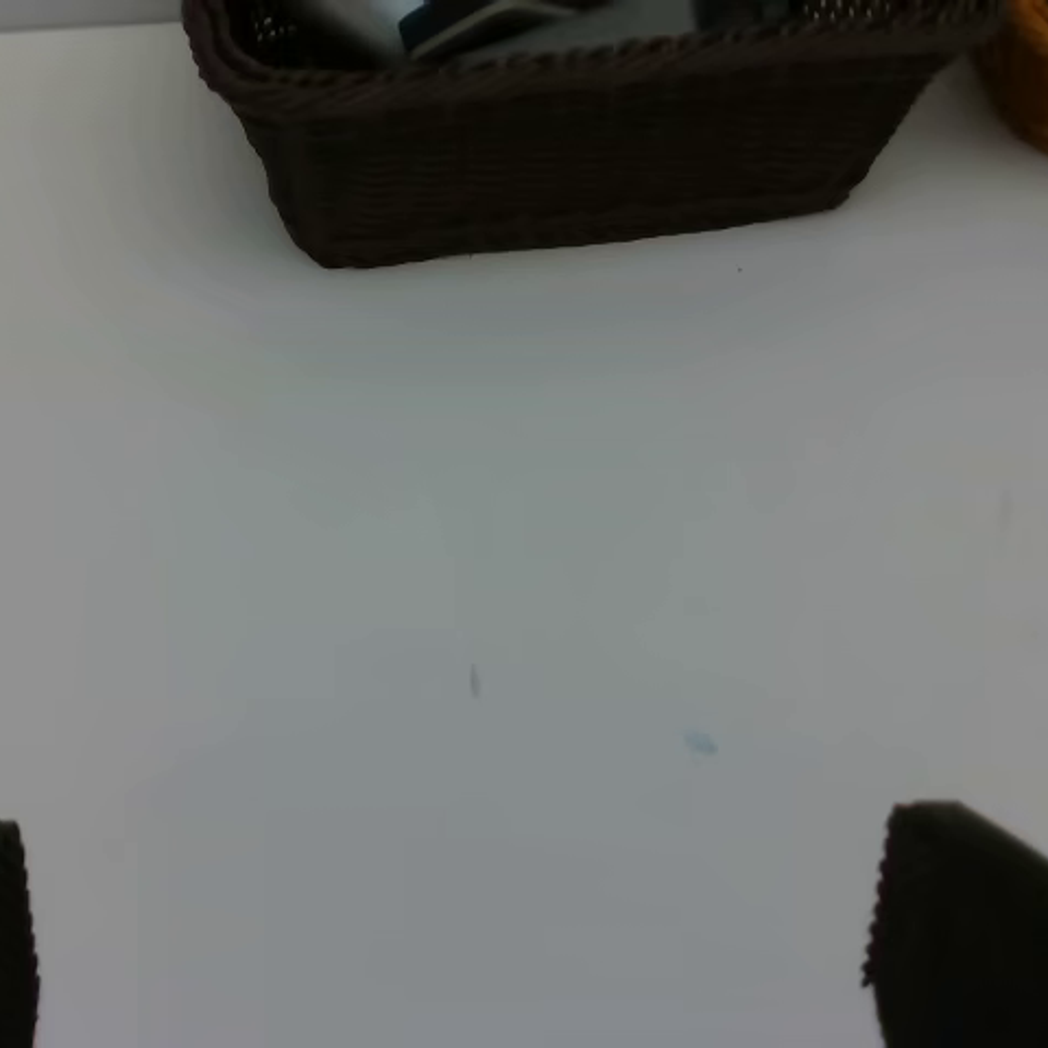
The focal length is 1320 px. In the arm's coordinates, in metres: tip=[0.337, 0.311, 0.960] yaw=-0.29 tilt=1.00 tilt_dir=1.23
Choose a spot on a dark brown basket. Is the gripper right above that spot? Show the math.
Dark brown basket: pixel (749, 125)
Where the gripper would land: below the image
Error right in the image ≈ 0.141 m
Error up in the image ≈ 0.368 m
Image right, in the arm's axes = (cos(yaw), sin(yaw)) = (cos(-0.29), sin(-0.29)) = (0.958, -0.286)
Image up, in the arm's axes = (-sin(yaw), cos(yaw)) = (0.286, 0.958)
Move = error right · image right + error up · image up = 0.141 · (0.958, -0.286) + 0.368 · (0.286, 0.958) = (0.240, 0.312) m
Goal = tip + move = (0.337, 0.311) + (0.240, 0.312) = (0.577, 0.623) m
Distance to move = √(0.240² + 0.312²) = 0.394 m
Lined up (within 0.02 m)? 0.394 ≥ 0.02, so no
